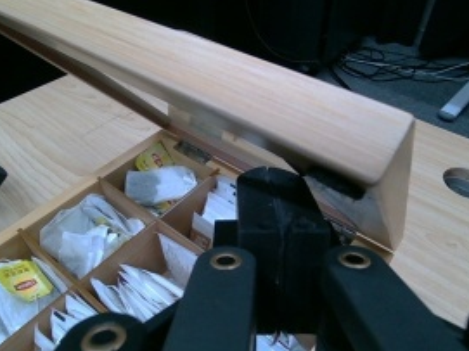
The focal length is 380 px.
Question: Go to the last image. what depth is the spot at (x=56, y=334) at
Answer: 8.7 inches

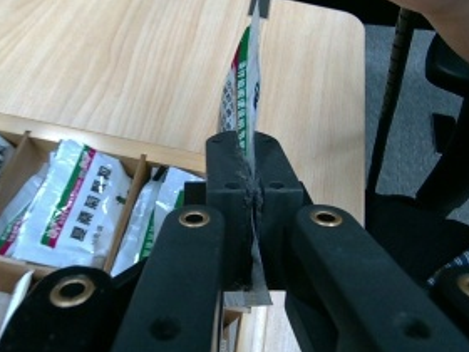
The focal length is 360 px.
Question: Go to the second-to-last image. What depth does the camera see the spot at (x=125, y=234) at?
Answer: 10.8 inches

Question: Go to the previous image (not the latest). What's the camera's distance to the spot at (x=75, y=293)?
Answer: 9.2 inches

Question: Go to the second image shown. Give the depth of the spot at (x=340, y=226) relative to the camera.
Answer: 3.0 inches

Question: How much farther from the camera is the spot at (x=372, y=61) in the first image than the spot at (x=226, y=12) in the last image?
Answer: 66.1 inches

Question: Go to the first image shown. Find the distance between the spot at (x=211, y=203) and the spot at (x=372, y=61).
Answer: 80.0 inches

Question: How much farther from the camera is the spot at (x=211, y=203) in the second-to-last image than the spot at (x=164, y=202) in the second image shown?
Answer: 4.2 inches

